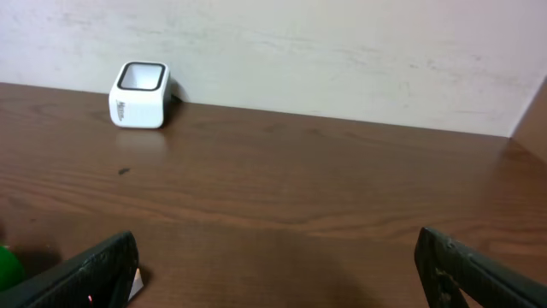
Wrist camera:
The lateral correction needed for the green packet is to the left.
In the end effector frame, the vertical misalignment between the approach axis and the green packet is 103 mm down.
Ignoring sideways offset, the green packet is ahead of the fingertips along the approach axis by 80 mm.
